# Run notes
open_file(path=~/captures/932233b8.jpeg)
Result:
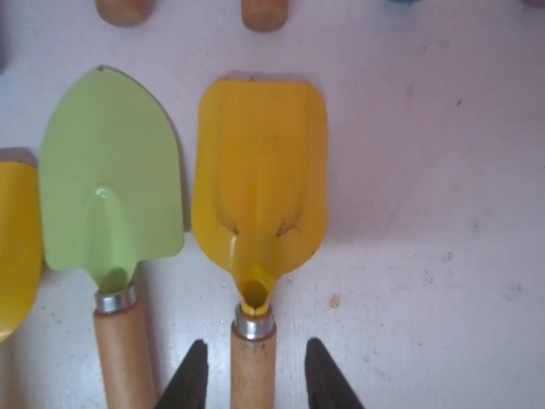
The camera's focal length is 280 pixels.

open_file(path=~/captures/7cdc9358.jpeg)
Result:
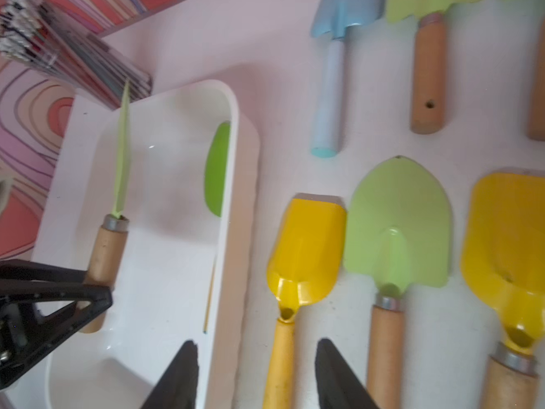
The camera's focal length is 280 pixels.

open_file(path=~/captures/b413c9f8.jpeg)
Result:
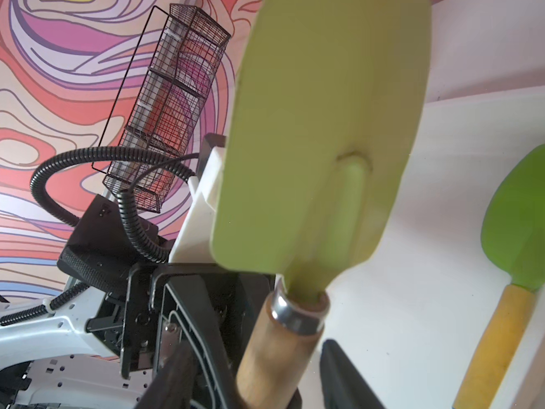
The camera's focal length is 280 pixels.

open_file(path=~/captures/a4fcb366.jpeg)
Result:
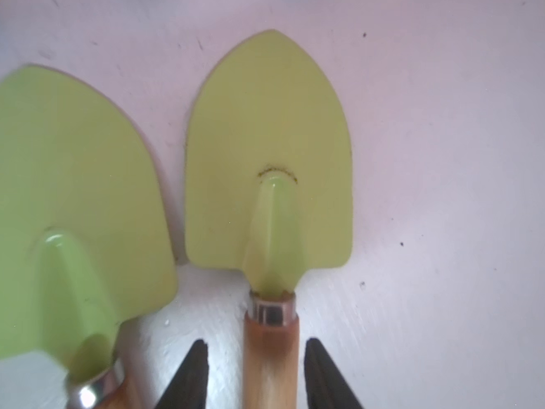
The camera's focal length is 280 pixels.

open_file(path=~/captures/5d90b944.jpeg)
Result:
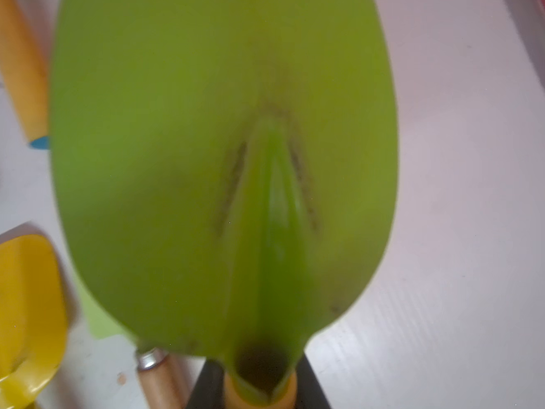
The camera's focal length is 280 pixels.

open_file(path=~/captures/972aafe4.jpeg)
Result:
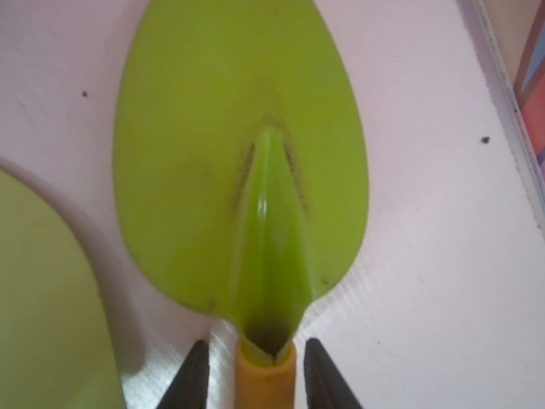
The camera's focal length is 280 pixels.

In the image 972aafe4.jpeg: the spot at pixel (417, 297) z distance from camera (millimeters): 123
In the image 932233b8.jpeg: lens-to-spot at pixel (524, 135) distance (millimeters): 154
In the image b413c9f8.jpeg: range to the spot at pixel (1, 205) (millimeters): 555
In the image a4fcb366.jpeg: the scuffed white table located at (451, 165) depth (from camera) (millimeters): 152
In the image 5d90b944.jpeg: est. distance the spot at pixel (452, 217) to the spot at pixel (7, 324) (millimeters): 281
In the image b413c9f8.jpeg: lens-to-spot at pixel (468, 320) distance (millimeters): 259
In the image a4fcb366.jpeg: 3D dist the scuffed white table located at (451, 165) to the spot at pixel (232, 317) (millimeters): 133
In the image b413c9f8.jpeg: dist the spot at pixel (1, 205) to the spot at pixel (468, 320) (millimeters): 812
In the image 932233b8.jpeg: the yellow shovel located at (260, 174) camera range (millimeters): 126
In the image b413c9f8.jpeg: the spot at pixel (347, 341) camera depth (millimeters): 361
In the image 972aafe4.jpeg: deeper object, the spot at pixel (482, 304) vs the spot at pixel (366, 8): spot at pixel (482, 304)
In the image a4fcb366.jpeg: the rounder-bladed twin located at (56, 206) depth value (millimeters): 101
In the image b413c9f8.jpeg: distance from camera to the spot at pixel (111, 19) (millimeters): 541
